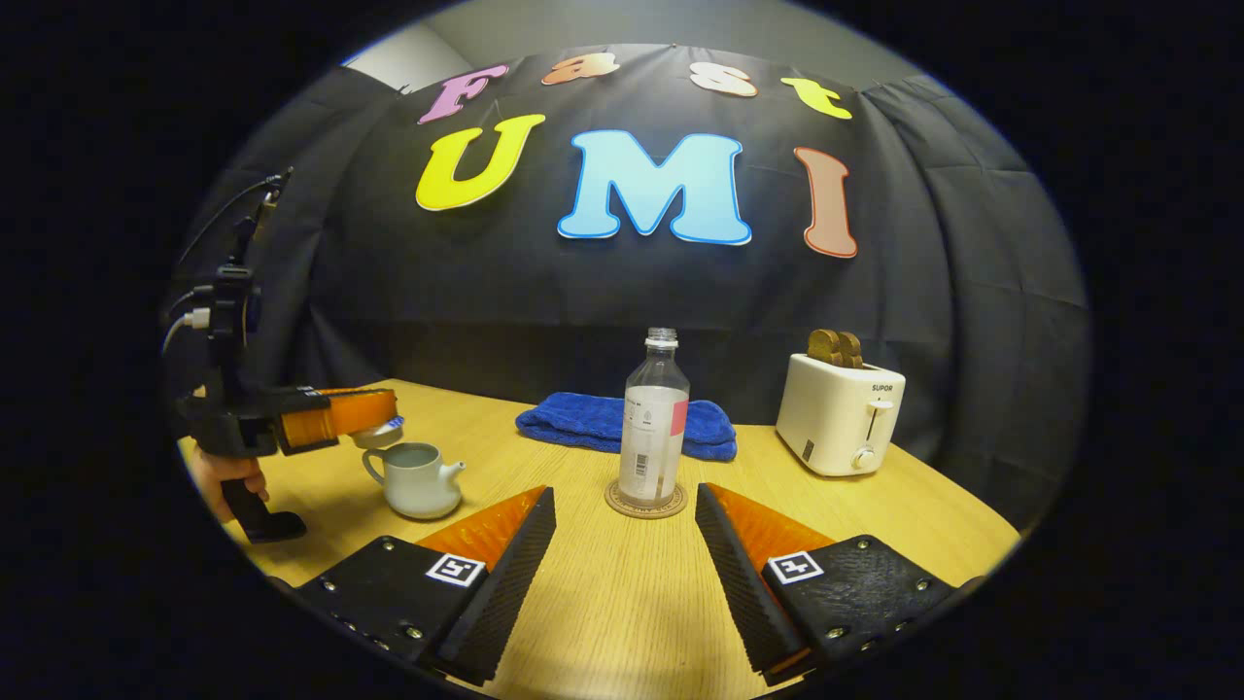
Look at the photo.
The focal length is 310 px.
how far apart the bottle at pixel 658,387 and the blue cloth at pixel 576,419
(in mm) 218mm
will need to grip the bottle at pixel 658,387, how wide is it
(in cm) 5.2cm
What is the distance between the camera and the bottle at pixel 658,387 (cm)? 24.9cm
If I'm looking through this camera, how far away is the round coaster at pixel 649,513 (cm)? 25.8cm
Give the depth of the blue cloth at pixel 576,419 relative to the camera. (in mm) 430mm
